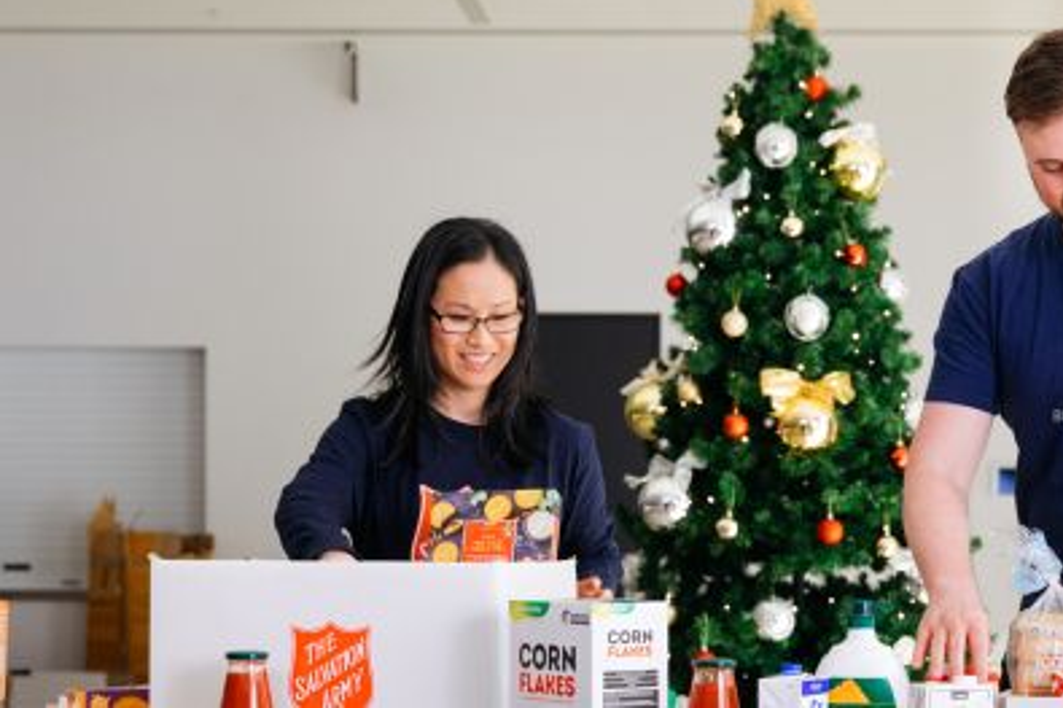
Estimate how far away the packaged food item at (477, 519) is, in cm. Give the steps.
Opposite edges: (416, 523), (560, 527)
True size ≈ 17.0 cm
Apparent size = √((560 - 416)² + (527 - 523)²) = 144 px
Focal length ≈ 2110 px
Distance = focal length · true size / apparent size = 2110 · 17.0 / 144 = 249.1 cm
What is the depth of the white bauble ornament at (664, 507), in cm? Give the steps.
Opposite edges: (637, 503), (691, 503)
True size ≈ 13.5 cm
Apparent size = 691 - 637 = 54 px
Distance = focal length · true size / apparent size = 2110 · 13.5 / 54 = 527.5 cm
